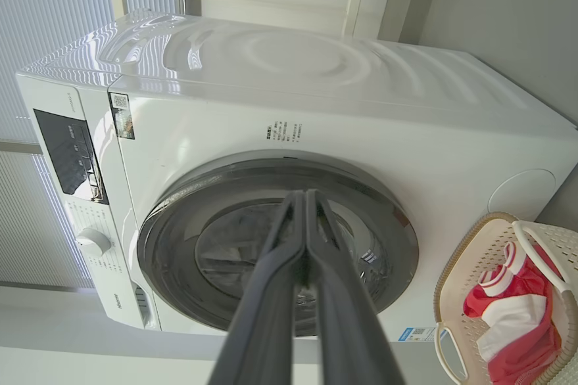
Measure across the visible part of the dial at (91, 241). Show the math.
Physical span ≈ 5.6 cm
Edge pixels: (81, 230), (102, 253)
Span in the image = √((102 - 81)² + (253 - 230)²) = 31 px
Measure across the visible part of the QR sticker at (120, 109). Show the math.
Physical span ≈ 6.3 cm
Edge pixels: (118, 93), (124, 138)
Span in the image = √((124 - 118)² + (138 - 93)²) = 45 px
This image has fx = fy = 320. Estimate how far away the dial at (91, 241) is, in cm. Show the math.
Distance from the camera = focal length · physical span / span in the image = 320 · 5.6 / 31 = 57.8 cm
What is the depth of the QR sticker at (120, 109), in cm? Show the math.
Distance from the camera = focal length · physical span / span in the image = 320 · 6.3 / 45 = 44.8 cm
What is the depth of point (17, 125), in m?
1.470
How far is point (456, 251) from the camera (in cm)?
57.9
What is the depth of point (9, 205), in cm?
171.1
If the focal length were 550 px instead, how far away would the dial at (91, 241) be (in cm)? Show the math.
Distance from the camera = focal length · physical span / span in the image = 550 · 5.6 / 31 = 99.4 cm
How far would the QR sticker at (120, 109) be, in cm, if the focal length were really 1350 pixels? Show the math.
Distance from the camera = focal length · physical span / span in the image = 1350 · 6.3 / 45 = 189.0 cm
